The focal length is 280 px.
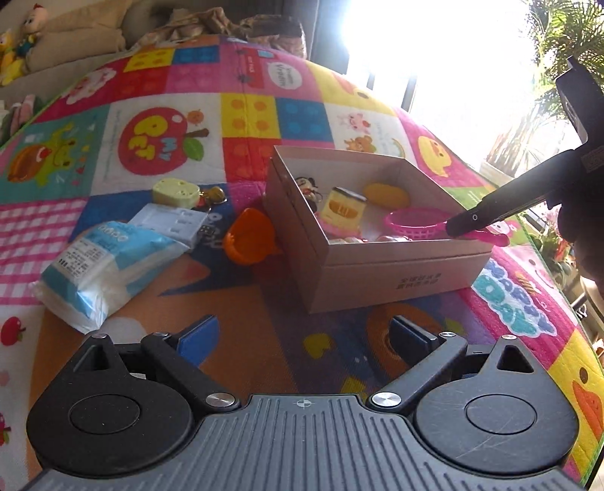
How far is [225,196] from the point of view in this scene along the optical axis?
0.329 metres

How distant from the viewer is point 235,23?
0.641 m

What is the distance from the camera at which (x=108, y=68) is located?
1.261ft

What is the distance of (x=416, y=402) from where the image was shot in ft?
0.204

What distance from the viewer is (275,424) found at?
5.3 centimetres

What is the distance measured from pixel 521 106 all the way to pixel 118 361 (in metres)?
2.082

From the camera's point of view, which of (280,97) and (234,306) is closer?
(234,306)

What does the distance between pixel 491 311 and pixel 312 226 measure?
0.728 feet

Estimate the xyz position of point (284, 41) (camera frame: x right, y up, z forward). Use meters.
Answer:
(-0.049, 0.551, 0.597)

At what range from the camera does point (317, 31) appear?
71.9cm

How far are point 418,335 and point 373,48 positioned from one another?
3.621 m

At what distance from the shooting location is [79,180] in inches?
11.81

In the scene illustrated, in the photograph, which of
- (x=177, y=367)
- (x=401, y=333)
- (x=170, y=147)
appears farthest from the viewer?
(x=170, y=147)

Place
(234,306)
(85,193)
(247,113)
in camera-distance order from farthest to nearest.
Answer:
(247,113) → (85,193) → (234,306)

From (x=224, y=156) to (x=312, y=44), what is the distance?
65.0 cm

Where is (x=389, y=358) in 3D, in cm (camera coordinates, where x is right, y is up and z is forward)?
(6.5, -8.2, 19.7)

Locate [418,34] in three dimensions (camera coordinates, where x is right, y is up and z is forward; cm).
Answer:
(114.0, 213.7, 201.4)

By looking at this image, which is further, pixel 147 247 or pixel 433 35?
pixel 433 35

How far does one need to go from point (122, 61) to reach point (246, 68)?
11.10 inches

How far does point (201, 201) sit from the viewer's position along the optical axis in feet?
1.026

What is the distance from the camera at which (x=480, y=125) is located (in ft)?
5.507

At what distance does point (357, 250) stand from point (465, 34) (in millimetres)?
2646

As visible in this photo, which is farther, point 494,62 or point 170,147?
point 494,62
